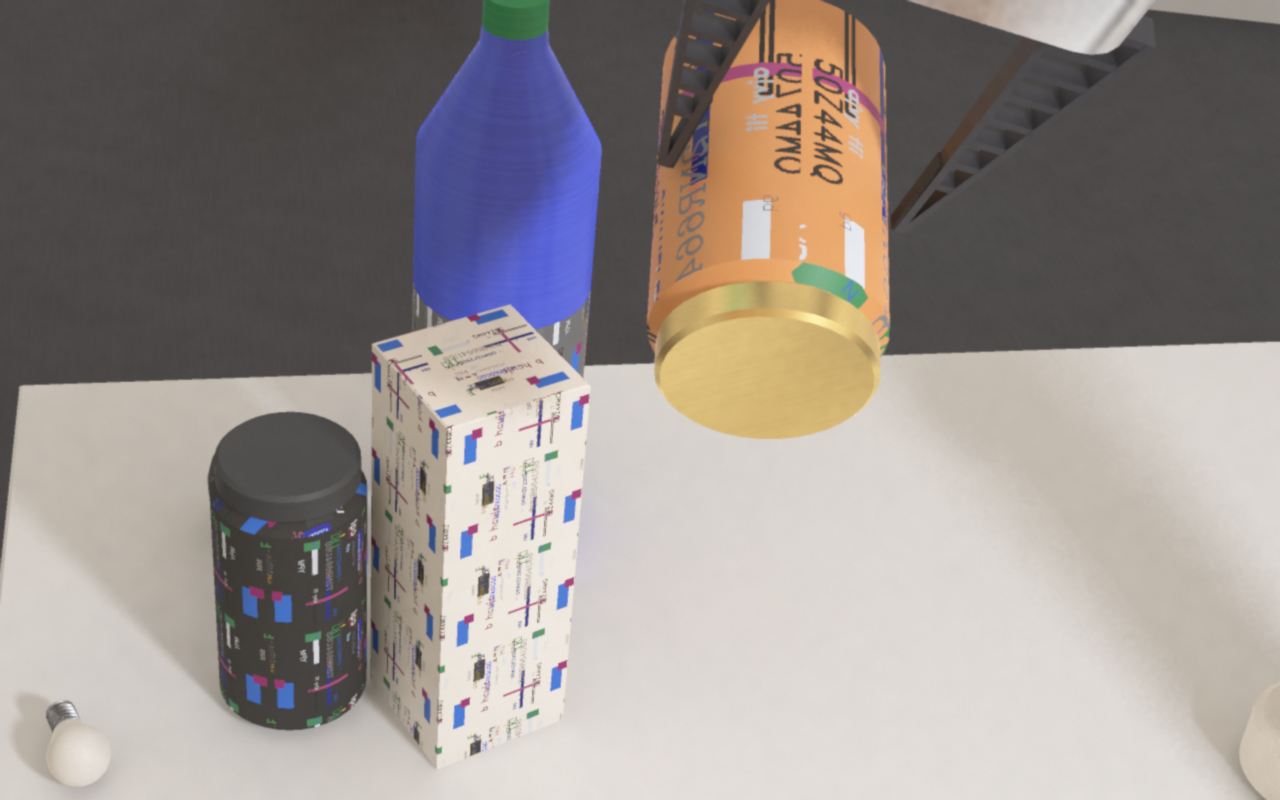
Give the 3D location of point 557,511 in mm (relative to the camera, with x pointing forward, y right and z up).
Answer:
(926, -37, -49)

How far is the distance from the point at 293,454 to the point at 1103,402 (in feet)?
1.799

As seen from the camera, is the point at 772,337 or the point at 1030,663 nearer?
the point at 772,337

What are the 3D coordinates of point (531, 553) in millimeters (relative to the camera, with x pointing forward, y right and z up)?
(932, -48, -68)

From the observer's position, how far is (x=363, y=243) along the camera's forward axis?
2.692 metres

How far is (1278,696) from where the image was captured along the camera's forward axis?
1017 mm

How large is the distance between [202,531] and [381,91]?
1987mm

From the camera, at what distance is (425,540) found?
91.4 centimetres

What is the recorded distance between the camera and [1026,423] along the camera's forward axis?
1240 millimetres

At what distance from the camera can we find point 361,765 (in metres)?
0.979

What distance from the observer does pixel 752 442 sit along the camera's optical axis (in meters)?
1.203

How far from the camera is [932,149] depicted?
3.012 meters

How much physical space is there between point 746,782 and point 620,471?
0.780 ft

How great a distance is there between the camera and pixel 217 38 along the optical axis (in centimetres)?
310.5

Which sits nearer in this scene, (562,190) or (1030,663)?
(562,190)

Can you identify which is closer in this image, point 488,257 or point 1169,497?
point 488,257

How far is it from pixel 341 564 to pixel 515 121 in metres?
0.216
